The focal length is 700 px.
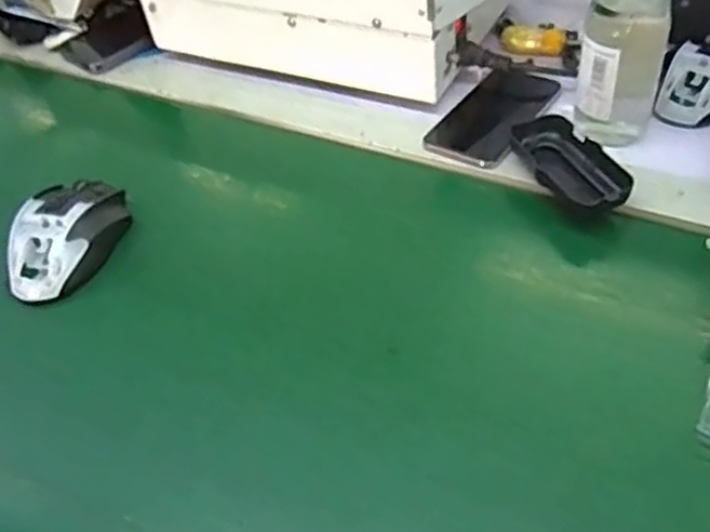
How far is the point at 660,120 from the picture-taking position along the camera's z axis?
1.935 feet

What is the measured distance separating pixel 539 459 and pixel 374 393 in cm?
11.2

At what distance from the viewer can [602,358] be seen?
0.43 m

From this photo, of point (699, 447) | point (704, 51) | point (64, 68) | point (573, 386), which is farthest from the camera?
point (64, 68)

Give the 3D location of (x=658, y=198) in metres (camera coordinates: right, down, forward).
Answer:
(0.232, -0.052, 0.526)

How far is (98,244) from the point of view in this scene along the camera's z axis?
0.55m

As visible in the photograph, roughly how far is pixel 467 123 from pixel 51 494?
49.8 centimetres

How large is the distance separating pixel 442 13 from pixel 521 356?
0.30 m

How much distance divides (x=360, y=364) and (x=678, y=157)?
0.31m

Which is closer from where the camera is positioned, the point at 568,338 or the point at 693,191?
the point at 568,338

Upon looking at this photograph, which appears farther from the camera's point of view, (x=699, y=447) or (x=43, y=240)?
(x=43, y=240)

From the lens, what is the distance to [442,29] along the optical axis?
1.941 feet

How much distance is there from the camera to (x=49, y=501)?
421 millimetres

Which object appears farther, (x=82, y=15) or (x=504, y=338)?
(x=82, y=15)

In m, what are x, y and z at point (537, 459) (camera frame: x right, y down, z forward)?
(0.101, 0.107, 0.388)

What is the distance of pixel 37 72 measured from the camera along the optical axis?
0.83m

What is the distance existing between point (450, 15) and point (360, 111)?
0.389 feet

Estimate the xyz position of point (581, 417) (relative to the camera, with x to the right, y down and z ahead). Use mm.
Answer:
(133, 89, 407)

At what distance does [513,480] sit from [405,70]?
1.222 feet

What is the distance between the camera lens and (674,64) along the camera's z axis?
0.60 m

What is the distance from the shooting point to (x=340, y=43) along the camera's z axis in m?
0.64

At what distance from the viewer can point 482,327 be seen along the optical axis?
469 millimetres

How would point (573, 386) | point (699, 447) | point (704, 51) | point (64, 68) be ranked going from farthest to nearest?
point (64, 68) → point (704, 51) → point (573, 386) → point (699, 447)
